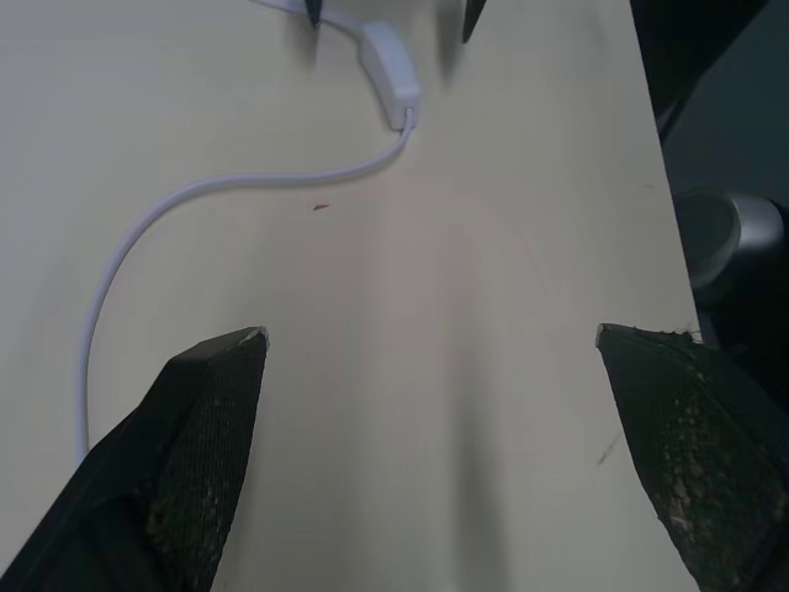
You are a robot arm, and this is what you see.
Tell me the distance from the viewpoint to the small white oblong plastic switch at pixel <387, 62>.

23cm

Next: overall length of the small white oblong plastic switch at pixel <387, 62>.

6cm

